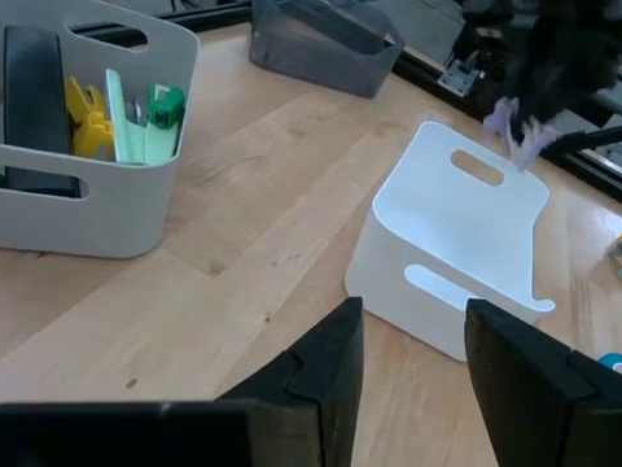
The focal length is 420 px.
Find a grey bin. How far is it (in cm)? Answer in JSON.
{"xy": [324, 43], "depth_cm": 52.0}
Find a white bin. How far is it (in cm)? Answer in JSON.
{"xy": [445, 241], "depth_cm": 41.3}
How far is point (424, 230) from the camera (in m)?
0.414
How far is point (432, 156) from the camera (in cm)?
42.1
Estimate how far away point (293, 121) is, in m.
0.471
